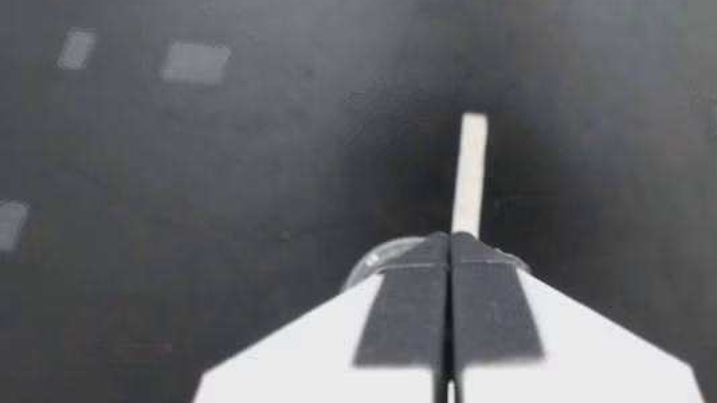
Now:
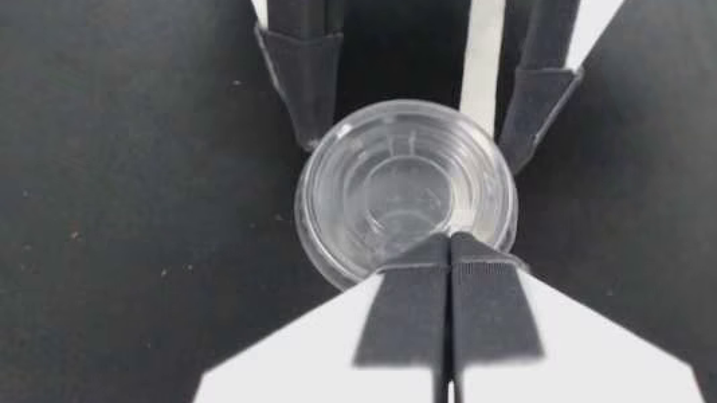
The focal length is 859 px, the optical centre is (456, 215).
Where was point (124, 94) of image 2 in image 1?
[204, 244]
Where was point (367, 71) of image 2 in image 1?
[381, 224]
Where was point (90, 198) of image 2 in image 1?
[179, 320]
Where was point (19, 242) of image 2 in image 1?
[128, 353]
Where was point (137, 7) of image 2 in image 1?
[213, 180]
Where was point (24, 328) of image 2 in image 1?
out of view
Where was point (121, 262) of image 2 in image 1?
[202, 367]
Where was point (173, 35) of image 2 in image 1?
[239, 200]
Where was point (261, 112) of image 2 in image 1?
[304, 255]
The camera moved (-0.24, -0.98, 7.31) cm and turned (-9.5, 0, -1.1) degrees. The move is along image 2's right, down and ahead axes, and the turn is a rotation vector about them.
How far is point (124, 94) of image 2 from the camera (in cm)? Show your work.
In image 1: (204, 244)
Lens distortion: small
Without the rotation = (204, 244) rotated by (9.5, 0, 1.1) degrees = (203, 96)
Disparity in x = 203 − 124 = 79 px
Pixels from centre = 203 − 456 = -253 px
Depth = (focal length × move right − pixels from centre × move ahead) ÷ disparity = (859 × (-0.24) − (-253) × 7.31) ÷ 79 = (-206.16 − (-1849.43)) ÷ 79 = 1643.27 ÷ 79 = 20.8 cm
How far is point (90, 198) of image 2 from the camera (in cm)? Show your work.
In image 1: (179, 320)
Lens distortion: small
Without the rotation = (179, 320) rotated by (9.5, 0, 1.1) degrees = (180, 172)
Disparity in x = 180 − 90 = 90 px
Pixels from centre = 180 − 456 = -276 px
Depth = (focal length × move right − pixels from centre × move ahead) ÷ disparity = (859 × (-0.24) − (-276) × 7.31) ÷ 90 = (-206.16 − (-2017.56)) ÷ 90 = 1811.4 ÷ 90 = 20.1 cm
